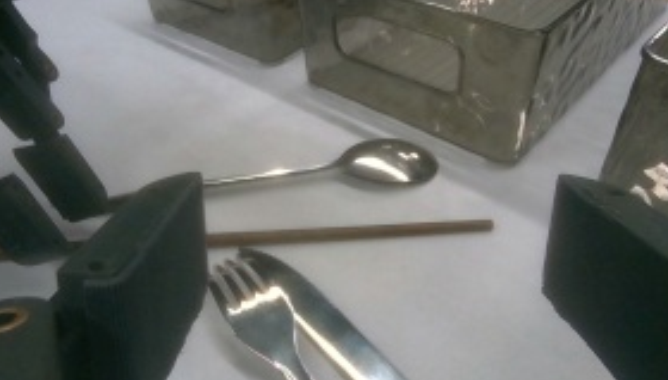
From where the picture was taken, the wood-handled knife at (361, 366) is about 19.4 centimetres away.
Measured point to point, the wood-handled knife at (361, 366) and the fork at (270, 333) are 3.6 centimetres apart.
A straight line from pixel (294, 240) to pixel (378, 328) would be 6.0 centimetres long.
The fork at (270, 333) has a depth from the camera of 19.3 centimetres.
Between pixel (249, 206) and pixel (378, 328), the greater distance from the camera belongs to pixel (249, 206).
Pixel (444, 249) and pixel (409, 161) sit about 6.1 centimetres from each other.
